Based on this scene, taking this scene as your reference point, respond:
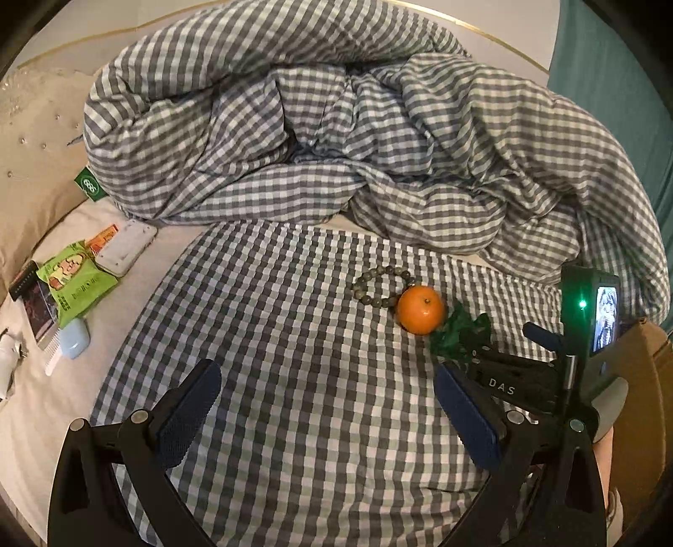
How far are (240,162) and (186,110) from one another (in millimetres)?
116

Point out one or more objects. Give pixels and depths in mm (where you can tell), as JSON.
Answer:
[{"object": "pale blue earbud case", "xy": [76, 343]}, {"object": "brown cardboard box", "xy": [644, 379]}, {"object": "lime-green snack packet", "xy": [72, 286]}, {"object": "white flat case", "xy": [126, 248], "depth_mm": 299}, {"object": "orange", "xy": [422, 309], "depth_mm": 267}, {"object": "heaped gingham duvet", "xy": [358, 139], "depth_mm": 320}]

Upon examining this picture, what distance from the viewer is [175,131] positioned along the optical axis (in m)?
0.232

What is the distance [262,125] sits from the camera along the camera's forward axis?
295 mm

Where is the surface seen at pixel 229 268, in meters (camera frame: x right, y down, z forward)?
(-0.122, -0.025, 0.310)

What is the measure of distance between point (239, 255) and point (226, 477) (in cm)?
26.0

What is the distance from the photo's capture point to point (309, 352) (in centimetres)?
25.6

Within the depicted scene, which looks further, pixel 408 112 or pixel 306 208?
pixel 306 208

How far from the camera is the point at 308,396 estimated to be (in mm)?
223

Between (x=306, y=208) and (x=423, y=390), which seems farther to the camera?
(x=306, y=208)

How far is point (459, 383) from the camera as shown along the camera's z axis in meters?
0.089

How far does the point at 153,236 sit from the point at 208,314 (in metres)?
0.193

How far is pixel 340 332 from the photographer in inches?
10.84

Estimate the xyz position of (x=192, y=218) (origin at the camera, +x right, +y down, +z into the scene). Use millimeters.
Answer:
(-201, -105, 342)

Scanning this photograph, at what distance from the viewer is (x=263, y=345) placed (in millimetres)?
254

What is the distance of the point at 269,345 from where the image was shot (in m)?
0.256

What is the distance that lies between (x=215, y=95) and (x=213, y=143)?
0.238 feet

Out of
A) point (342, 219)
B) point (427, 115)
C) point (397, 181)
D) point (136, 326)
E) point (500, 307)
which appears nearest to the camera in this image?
point (136, 326)
